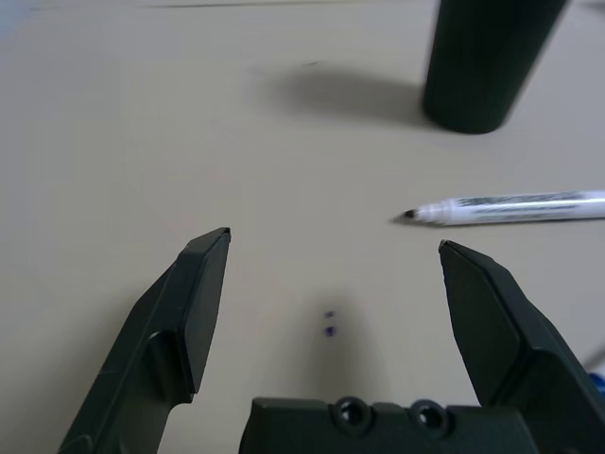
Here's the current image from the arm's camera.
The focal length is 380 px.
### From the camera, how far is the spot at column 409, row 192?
~21.5 cm

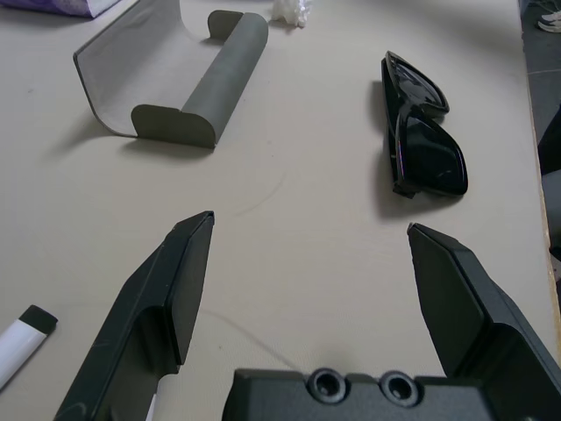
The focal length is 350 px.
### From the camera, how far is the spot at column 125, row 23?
~23.3 cm

